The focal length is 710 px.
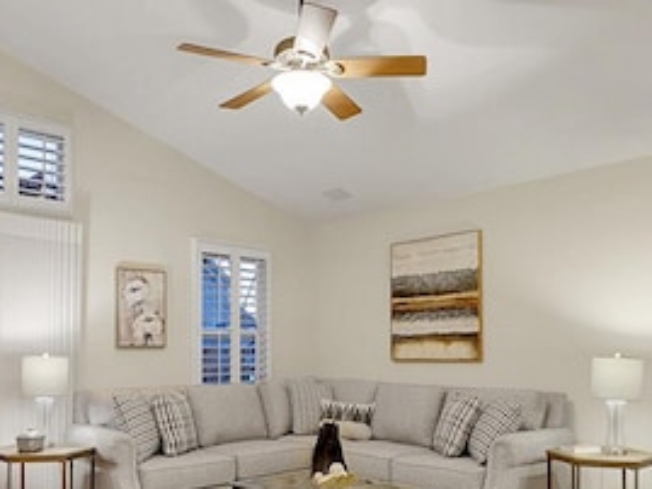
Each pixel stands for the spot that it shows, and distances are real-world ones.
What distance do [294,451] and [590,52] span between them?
340cm

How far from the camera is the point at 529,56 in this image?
158 inches

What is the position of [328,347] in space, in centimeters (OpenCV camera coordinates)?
(2, 101, 674)

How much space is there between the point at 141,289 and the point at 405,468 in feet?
8.25

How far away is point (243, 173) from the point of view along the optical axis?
6.21m

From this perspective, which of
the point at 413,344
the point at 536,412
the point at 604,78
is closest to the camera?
the point at 604,78

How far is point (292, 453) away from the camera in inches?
210

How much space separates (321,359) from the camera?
268 inches

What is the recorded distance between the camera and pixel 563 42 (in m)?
3.84

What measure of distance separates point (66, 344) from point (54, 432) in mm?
624

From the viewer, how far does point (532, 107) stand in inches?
176

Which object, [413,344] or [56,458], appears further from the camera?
[413,344]

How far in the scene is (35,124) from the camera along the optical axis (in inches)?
208

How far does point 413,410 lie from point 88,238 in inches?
110

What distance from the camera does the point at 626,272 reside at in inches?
185

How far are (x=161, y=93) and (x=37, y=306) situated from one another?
5.75 ft

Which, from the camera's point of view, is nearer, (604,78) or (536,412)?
(604,78)

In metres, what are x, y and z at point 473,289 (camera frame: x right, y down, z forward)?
(1.15, 0.37, 5.55)

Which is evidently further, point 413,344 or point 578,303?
point 413,344

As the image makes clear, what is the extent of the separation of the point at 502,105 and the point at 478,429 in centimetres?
211

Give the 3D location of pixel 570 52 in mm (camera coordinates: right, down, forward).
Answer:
(1296, -1000, 3902)

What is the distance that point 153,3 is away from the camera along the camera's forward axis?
4240 millimetres

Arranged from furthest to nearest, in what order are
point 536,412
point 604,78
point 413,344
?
1. point 413,344
2. point 536,412
3. point 604,78
